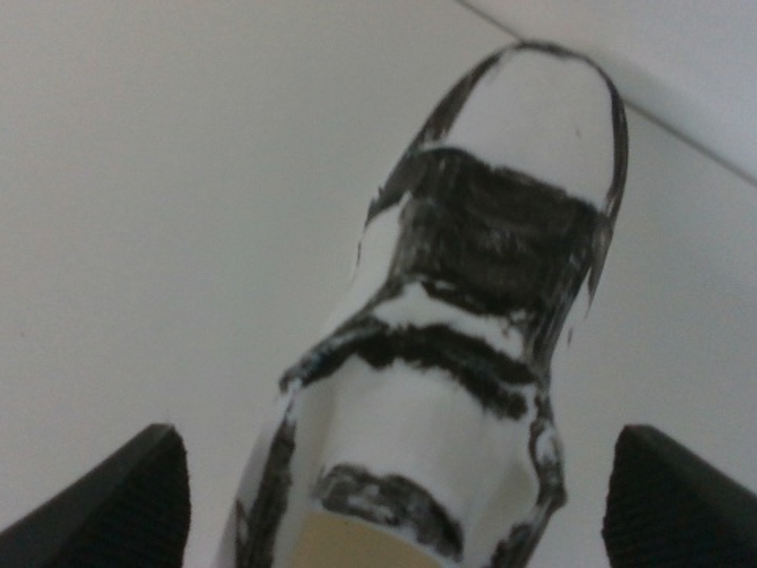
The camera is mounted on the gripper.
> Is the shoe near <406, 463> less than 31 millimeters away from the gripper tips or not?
Yes
